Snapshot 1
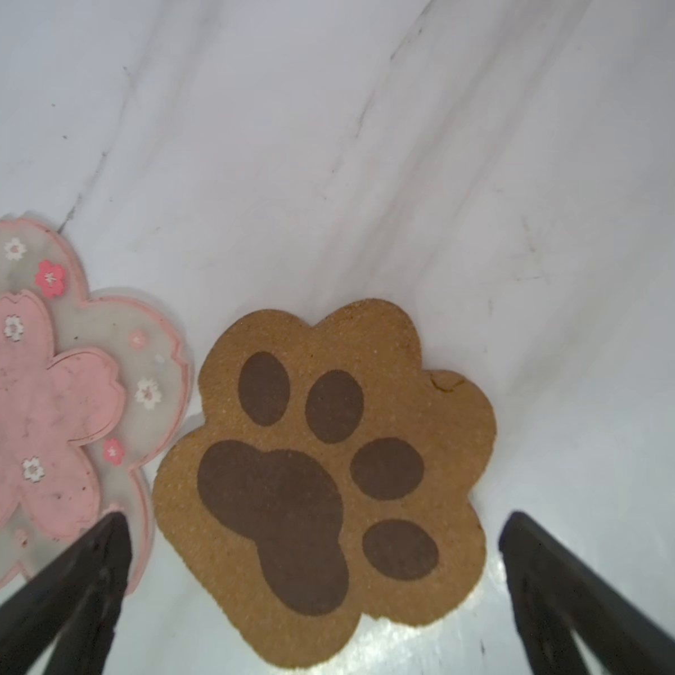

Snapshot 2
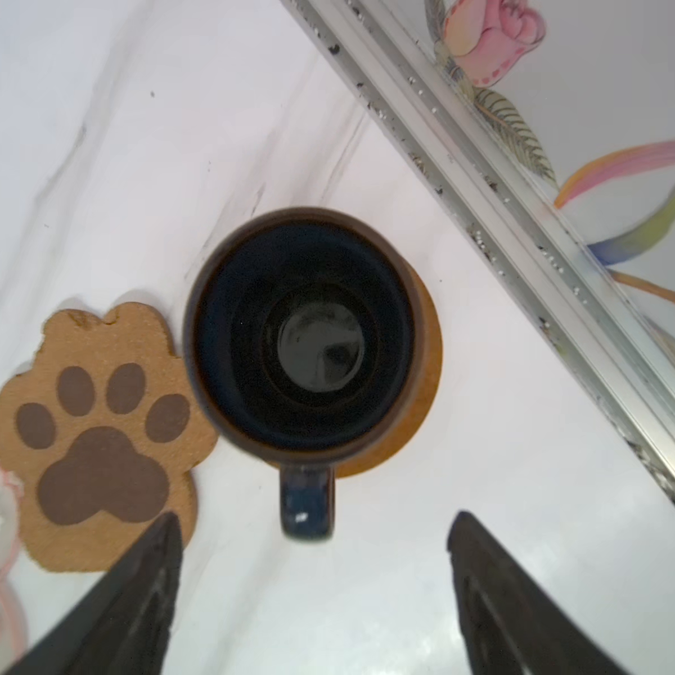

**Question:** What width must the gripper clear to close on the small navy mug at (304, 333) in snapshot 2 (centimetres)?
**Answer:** Best guess: 6.2 centimeters.

